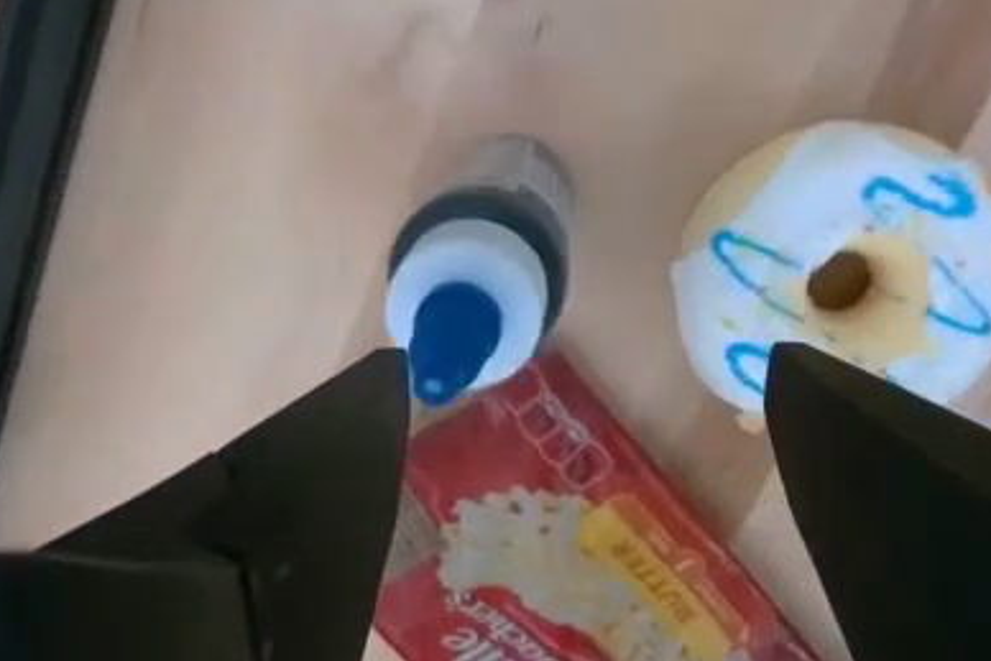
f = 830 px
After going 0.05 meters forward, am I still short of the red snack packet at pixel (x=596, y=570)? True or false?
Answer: true
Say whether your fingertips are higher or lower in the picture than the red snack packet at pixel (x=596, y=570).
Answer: In the picture, the fingertips appear higher than the red snack packet at pixel (x=596, y=570).
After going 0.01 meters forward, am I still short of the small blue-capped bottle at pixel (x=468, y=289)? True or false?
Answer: true
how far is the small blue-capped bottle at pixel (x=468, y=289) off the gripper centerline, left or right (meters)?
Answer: Roughly 0.019 meters left.
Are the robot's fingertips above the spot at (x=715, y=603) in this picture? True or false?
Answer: True.
